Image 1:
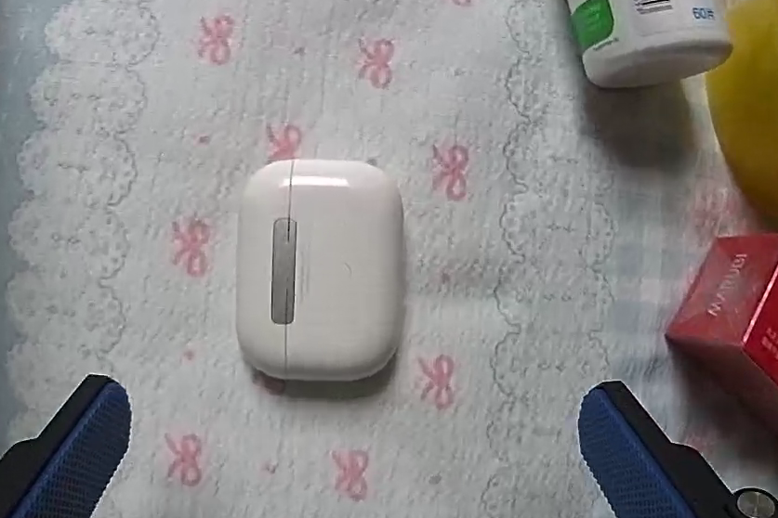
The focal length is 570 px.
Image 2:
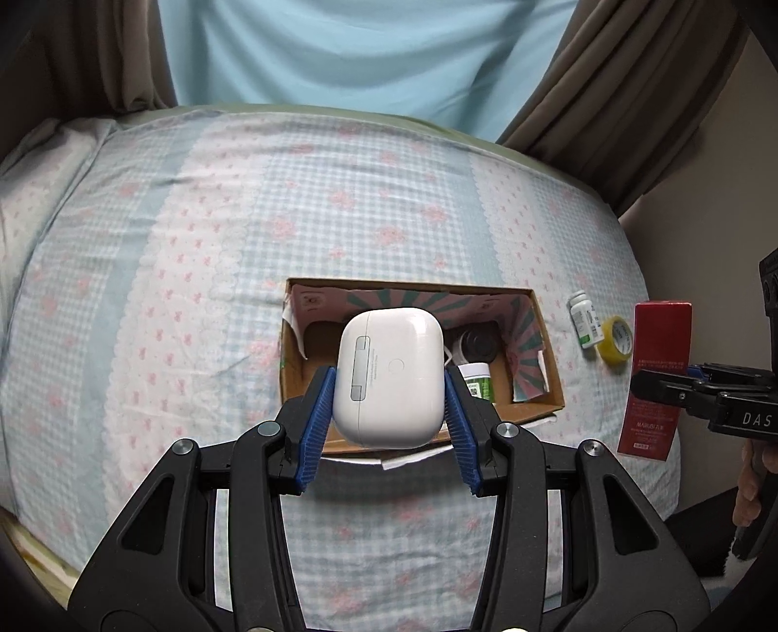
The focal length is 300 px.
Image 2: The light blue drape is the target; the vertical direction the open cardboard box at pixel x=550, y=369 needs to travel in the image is up.
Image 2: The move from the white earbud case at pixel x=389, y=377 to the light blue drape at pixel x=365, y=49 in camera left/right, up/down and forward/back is 69 mm left, 757 mm up and 536 mm forward.
